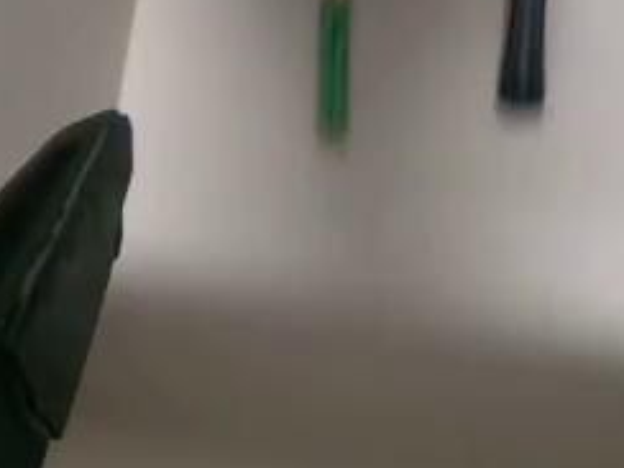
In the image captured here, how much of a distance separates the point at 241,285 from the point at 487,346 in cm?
11.7

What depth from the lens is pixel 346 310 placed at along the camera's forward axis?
1.277 feet

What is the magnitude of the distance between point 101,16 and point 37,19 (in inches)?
2.17

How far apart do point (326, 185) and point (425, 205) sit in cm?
4.8

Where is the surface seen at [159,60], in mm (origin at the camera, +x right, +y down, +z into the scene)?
(-74, -85, 407)

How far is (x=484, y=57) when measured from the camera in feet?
1.280

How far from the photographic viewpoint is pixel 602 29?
0.382 meters

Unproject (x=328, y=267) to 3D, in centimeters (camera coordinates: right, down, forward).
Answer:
(0.8, 1.5, 39.4)

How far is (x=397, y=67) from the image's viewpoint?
15.58 inches

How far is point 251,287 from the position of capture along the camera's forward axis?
0.397 m

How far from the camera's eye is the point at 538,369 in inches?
14.65

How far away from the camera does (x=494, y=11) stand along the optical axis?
390 millimetres

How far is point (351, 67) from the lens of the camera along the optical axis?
0.398 meters

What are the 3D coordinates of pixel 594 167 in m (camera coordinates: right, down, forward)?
(0.132, -0.031, 0.380)

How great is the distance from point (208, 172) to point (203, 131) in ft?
0.066

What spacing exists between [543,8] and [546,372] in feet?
0.552

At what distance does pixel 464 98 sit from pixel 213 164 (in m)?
0.124

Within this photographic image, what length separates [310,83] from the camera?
0.401m
